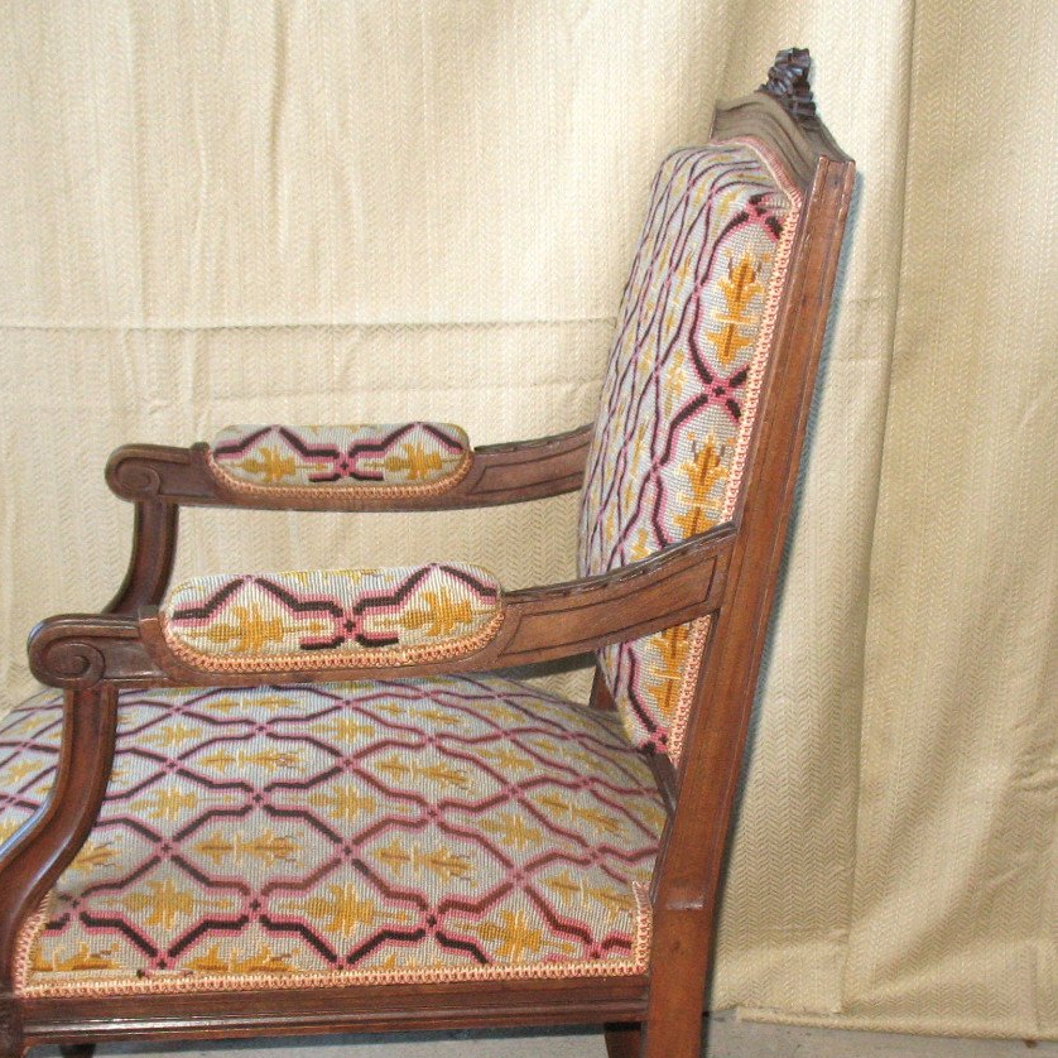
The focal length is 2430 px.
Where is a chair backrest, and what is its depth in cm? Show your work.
Position in the image: (688, 381)
Opposite edges: (630, 736), (748, 100)
Apparent size = √((748 − 630)² + (736 − 100)²) = 647 px
Real size ≈ 47.5 cm
Distance = focal length × real size ÷ apparent size = 2430 × 47.5 ÷ 647 = 178.4 cm
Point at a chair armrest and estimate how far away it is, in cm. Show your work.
Position in the image: (503, 644)
Opposite edges: (37, 674), (721, 596)
Apparent size = √((721 − 37)² + (674 − 596)²) = 688 px
Real size ≈ 47.7 cm
Distance = focal length × real size ÷ apparent size = 2430 × 47.7 ÷ 688 = 168.5 cm
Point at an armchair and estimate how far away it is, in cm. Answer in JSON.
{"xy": [413, 732], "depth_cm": 191.7}
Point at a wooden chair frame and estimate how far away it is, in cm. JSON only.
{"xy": [532, 634], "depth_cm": 169.1}
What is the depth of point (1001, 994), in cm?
244.7
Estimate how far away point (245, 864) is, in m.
1.775
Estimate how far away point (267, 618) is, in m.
1.631
